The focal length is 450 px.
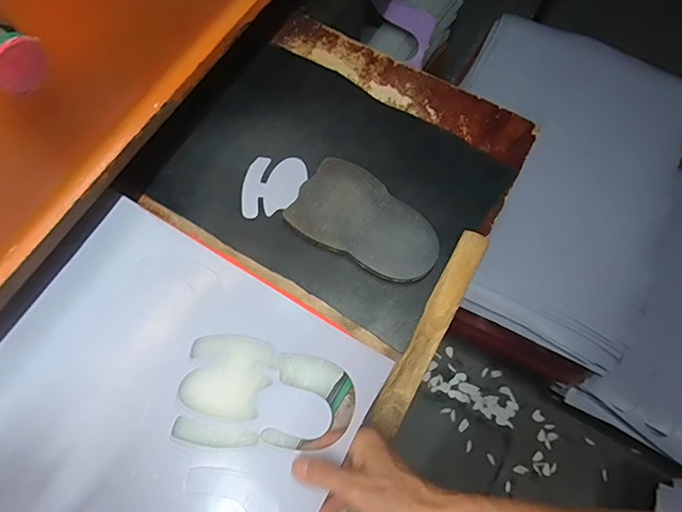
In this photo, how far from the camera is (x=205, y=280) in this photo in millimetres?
498

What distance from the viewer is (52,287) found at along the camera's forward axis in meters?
0.478

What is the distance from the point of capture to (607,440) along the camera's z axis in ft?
4.480

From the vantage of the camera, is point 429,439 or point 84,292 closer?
point 84,292

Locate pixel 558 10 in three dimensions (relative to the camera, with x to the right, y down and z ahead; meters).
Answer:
(0.711, -0.805, 1.457)

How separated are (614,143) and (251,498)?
5.713ft

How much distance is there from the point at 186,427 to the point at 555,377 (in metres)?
1.057

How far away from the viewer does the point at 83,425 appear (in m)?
0.442

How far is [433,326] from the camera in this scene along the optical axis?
520mm

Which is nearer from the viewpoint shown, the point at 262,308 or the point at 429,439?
the point at 262,308

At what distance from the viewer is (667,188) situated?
1.657 metres

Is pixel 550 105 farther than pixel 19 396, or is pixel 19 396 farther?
pixel 550 105

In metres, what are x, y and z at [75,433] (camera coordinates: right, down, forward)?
(-0.257, 0.173, 0.439)

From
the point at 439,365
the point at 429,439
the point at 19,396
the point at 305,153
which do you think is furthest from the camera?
the point at 439,365

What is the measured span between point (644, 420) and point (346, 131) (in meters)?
1.185

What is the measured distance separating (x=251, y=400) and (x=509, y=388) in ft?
3.884

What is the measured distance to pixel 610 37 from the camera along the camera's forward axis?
135.5cm

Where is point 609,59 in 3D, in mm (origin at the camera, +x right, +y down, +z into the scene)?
(836, -612, 1380)

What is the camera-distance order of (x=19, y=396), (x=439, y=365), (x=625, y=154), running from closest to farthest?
1. (x=19, y=396)
2. (x=439, y=365)
3. (x=625, y=154)

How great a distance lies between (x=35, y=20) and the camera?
372 millimetres

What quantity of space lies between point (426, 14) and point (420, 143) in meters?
0.776

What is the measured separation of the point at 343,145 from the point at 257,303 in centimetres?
25.5

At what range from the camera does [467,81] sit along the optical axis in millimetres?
1564
